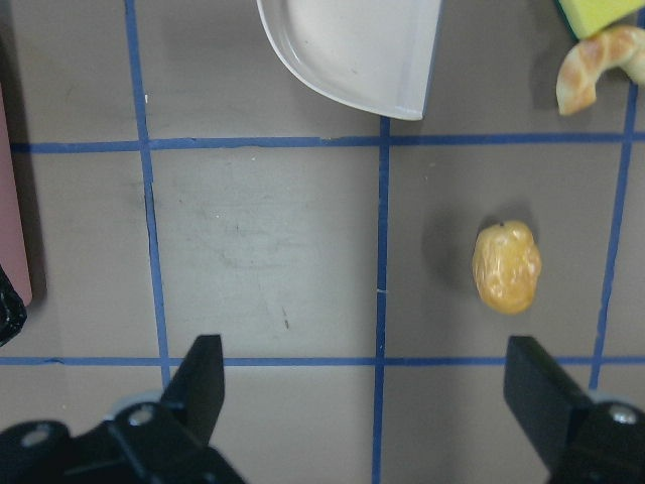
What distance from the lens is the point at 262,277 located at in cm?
48.5

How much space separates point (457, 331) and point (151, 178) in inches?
13.88

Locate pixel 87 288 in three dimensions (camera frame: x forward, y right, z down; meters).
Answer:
(0.484, -0.249, 0.050)

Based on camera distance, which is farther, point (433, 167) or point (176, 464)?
point (433, 167)

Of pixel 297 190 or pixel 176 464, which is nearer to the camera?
pixel 176 464

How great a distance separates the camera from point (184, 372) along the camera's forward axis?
0.120 metres

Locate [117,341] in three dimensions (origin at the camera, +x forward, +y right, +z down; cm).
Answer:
(49.3, -22.2, 10.7)

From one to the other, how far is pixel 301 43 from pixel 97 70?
20.0cm

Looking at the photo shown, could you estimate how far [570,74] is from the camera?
0.430 m

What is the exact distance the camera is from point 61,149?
462 millimetres

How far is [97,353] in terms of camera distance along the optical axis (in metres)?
0.495

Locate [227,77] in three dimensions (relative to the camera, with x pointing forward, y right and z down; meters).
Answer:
(0.455, -0.097, -0.160)

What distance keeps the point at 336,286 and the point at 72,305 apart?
0.277 metres

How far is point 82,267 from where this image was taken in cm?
48.1

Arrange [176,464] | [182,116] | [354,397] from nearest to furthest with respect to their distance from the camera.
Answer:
[176,464] < [182,116] < [354,397]

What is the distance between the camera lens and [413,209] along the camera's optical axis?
0.475 m

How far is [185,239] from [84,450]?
396mm

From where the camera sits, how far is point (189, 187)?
1.541ft

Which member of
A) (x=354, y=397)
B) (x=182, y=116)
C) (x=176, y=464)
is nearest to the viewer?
(x=176, y=464)

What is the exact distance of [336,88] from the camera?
0.443 m

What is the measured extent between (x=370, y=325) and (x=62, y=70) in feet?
1.304

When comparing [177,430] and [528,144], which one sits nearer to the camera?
[177,430]

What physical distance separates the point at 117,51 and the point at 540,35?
412mm
